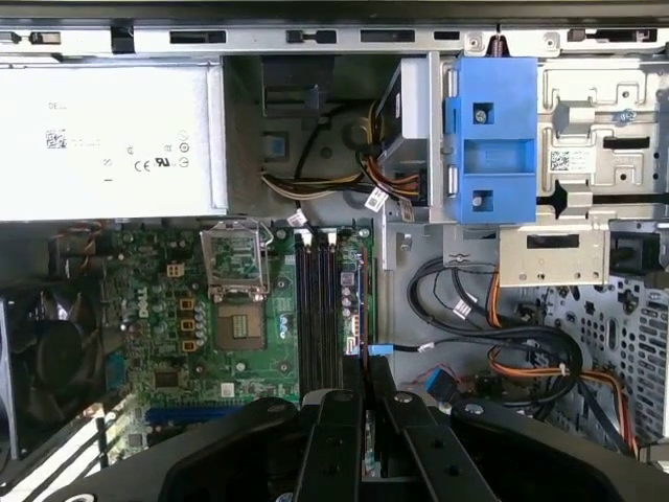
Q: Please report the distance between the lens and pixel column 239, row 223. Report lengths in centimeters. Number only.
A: 32.8
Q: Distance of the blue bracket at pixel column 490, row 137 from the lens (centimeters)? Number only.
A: 20.4
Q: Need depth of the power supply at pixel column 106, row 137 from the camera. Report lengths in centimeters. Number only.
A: 21.0
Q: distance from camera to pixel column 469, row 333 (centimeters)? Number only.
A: 36.1
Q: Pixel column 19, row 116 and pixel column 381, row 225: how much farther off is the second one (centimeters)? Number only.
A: 16.1
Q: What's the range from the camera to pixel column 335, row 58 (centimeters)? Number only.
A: 21.0
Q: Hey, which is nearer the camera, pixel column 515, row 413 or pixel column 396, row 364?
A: pixel column 515, row 413
